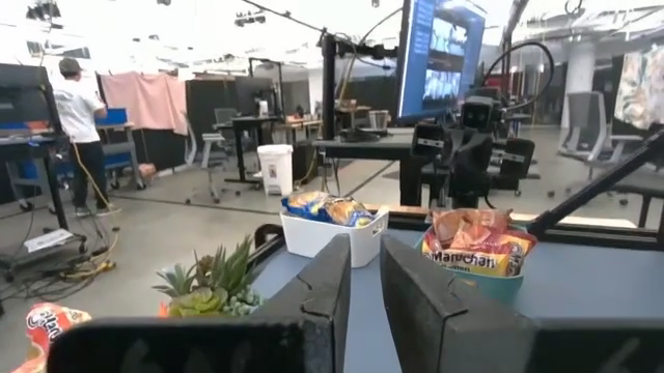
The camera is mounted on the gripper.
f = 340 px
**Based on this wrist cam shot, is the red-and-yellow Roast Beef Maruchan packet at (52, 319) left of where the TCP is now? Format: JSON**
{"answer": true}

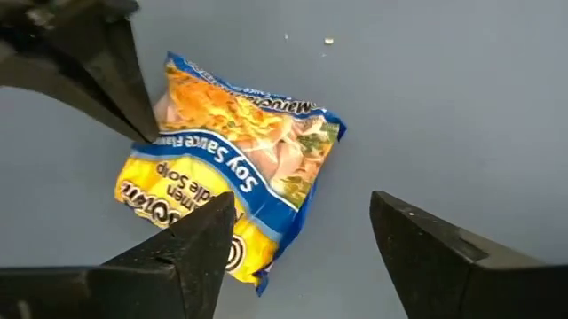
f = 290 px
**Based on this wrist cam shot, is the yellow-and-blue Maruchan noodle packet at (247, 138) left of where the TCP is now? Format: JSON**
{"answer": true}

